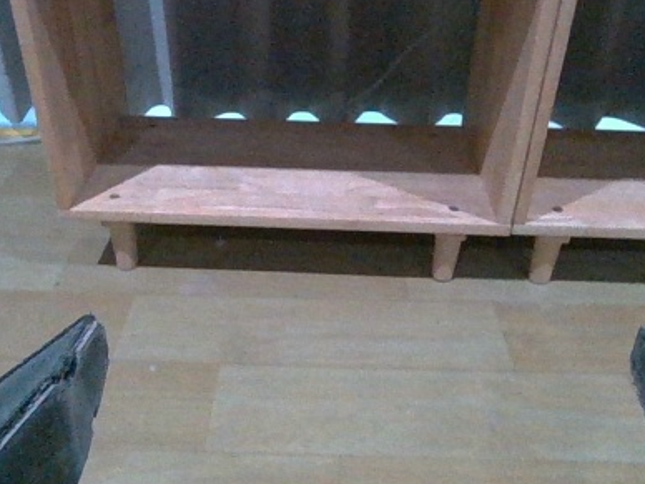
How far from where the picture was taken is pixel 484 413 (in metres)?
0.771

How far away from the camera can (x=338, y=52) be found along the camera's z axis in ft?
3.522

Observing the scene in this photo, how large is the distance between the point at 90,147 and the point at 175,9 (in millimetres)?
275

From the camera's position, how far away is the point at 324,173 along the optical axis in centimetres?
100.1

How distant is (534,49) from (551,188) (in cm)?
27.7

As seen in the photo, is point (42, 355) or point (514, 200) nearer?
point (42, 355)

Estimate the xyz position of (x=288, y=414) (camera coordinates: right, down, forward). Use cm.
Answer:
(-3.9, 19.4, 75.8)

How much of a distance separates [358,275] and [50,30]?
0.516m

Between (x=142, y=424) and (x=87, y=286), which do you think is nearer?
(x=142, y=424)

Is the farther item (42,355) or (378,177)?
(378,177)

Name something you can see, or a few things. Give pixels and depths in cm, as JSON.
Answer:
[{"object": "floor", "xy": [326, 416], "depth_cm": 75.8}]

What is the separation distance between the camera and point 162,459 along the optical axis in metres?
0.701

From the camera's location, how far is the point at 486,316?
2.935 ft

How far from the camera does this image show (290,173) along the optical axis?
99.8cm

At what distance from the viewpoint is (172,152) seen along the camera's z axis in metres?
1.029

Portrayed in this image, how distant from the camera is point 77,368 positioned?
8.9 centimetres

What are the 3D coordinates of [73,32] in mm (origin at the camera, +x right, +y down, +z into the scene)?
(-334, -281, 868)

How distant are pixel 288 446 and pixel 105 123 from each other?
56.9 cm
